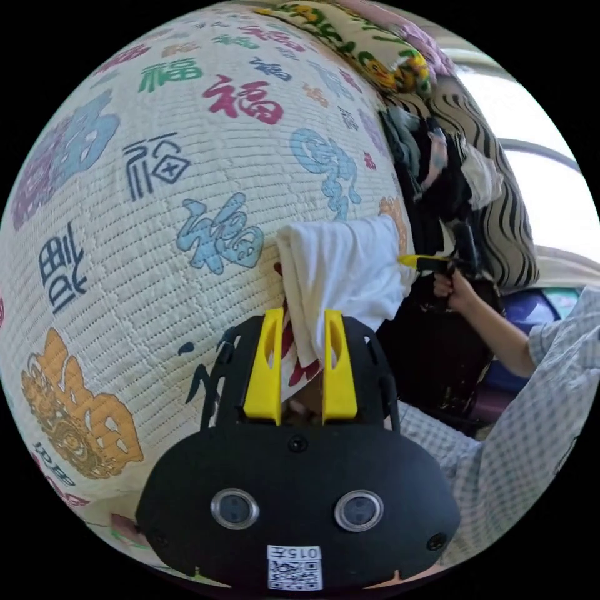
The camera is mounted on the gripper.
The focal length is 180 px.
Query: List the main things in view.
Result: Quilted bed cover, folded white cloth, black gripper with yellow jaws, pile of clothes, striped fabric, person's arm, window
Query: How far is the spot at pixel (394,163) from where the picture was taken?
Result: The camera depth at the spot at pixel (394,163) is 42 centimeters.
Query: Is it more than 20 centimeters from the camera to the patterned bed quilt @ (157,219)?
Result: no
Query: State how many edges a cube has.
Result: 12 edges
Query: is the spot at pixel (152,249) behind the spot at pixel (202,377) depth-wise
Result: no
Query: How far apart, point to point, are the spot at pixel (394,163) and the patterned bed quilt @ (157,219)?
Result: A straight line from the spot at pixel (394,163) to the patterned bed quilt @ (157,219) would be 67 centimeters long.
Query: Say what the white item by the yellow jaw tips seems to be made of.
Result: It seems to be made of soft fabric.
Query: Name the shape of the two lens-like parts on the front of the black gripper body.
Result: Round
